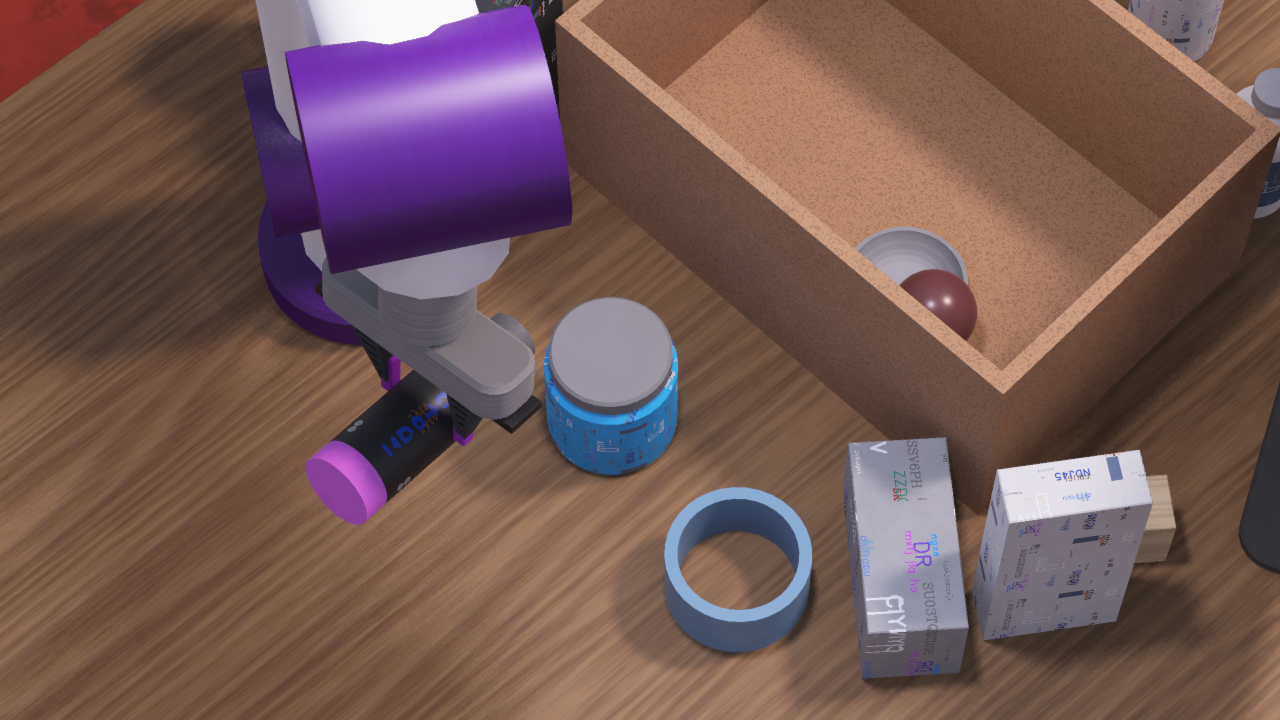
The box @ (904, 558) width?
Answer:
0.2 ft
What's the actual width across the roll of tape?
Answer:
0.3 ft
The length of the box @ (904, 558) is what?
Answer:
0.5 ft
